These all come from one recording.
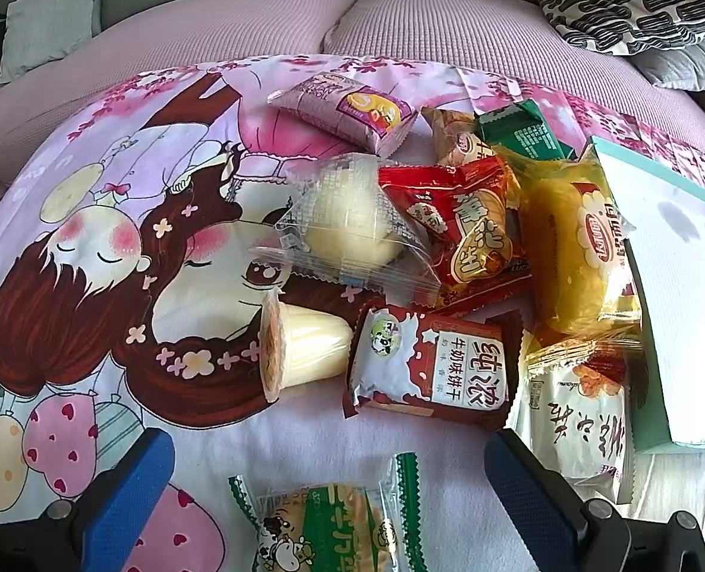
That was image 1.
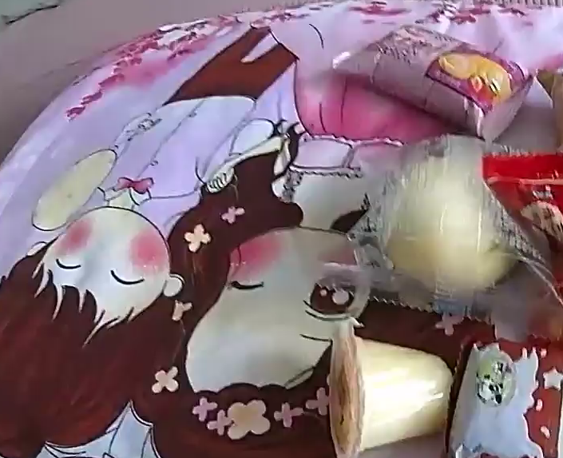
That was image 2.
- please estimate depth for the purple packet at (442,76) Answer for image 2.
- 9.5 inches
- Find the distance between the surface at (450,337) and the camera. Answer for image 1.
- 6.0 inches
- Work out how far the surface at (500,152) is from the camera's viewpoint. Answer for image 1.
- 6.5 inches
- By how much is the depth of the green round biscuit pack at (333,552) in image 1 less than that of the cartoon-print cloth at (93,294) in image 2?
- 5.4 inches
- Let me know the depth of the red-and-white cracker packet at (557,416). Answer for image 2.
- 4.8 inches
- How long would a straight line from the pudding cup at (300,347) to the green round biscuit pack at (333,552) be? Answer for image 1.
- 3.3 inches
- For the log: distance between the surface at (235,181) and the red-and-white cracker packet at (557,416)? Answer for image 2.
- 7.7 inches
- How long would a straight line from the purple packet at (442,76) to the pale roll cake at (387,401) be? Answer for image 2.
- 6.9 inches
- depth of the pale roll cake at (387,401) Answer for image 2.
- 5.5 inches
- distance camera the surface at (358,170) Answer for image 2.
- 9.7 inches
